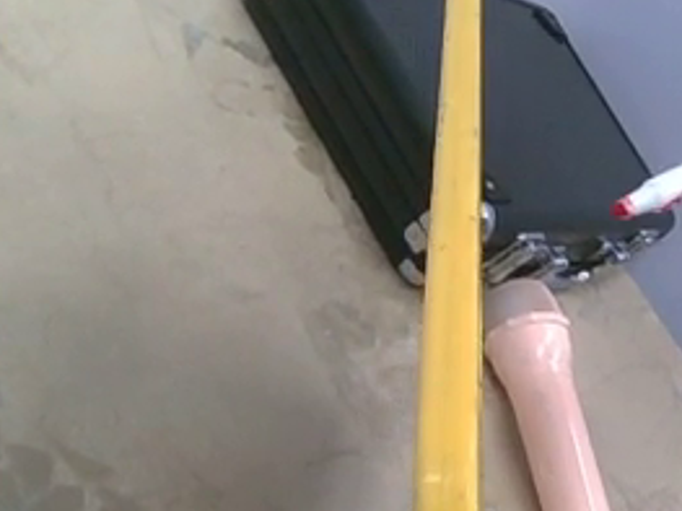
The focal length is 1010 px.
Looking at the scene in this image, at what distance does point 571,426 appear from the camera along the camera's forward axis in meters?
0.505

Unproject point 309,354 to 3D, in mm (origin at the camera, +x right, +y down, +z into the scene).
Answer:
(-13, 44, 458)

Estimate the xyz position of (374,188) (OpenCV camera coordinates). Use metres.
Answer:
(0.019, -0.035, 0.550)

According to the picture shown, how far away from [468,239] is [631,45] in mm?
714

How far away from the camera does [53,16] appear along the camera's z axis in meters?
0.483

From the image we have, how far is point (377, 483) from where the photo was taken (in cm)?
43.5

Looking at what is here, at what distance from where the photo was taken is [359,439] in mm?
444

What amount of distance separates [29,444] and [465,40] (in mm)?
232

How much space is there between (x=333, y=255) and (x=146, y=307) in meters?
0.130

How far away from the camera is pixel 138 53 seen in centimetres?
50.9

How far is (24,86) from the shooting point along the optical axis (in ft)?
1.449

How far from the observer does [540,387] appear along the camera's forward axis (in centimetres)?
51.7

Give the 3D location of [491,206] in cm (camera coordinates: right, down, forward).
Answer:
(7.8, -2.5, 52.1)

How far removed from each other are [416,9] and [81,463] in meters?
0.357

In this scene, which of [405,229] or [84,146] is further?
[405,229]

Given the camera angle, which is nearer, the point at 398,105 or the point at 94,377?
the point at 94,377

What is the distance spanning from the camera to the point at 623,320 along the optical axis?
718 millimetres

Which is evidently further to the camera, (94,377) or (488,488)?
(488,488)

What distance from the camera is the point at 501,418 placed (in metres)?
0.526

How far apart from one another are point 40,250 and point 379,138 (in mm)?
208

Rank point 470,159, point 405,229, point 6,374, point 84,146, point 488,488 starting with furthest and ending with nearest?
point 405,229, point 488,488, point 84,146, point 6,374, point 470,159

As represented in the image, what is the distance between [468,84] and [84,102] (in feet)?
1.108

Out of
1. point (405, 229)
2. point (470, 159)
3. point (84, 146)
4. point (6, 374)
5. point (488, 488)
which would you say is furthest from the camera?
point (405, 229)
